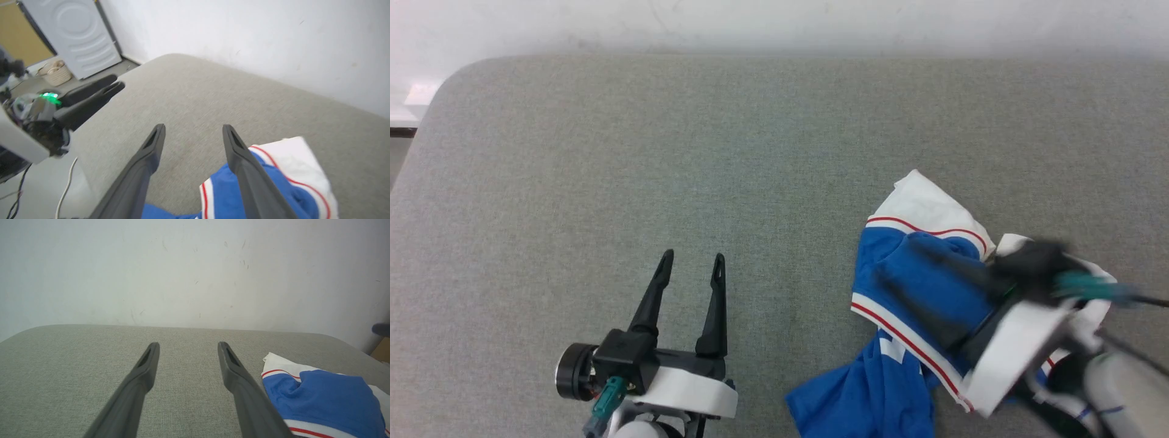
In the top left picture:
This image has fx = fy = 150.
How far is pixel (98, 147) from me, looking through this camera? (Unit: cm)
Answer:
33.2 cm from the camera.
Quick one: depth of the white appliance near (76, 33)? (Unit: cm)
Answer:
Depth: 131.1 cm.
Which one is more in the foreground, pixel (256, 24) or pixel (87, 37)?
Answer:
That's pixel (256, 24).
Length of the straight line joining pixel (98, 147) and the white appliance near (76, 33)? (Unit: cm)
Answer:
Roughly 149.6 cm in a straight line.
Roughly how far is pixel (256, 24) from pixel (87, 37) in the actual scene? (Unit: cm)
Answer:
Looks like 156.3 cm.
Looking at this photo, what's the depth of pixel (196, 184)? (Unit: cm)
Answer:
Depth: 23.0 cm.
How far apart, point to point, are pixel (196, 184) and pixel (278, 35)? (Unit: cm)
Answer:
~47.2 cm
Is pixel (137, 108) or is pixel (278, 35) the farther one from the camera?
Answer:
Pixel (278, 35) is deeper.
